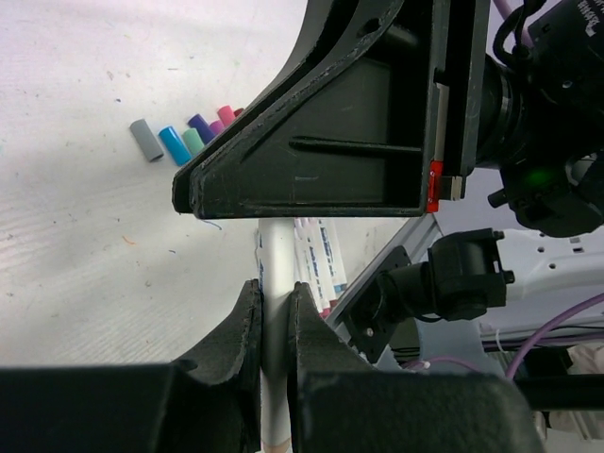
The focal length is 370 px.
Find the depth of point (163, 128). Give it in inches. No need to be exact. 11
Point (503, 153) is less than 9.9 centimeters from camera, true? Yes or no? No.
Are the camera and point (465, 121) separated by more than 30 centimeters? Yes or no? No.
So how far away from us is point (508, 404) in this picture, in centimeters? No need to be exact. 3
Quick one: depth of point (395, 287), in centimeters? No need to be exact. 44
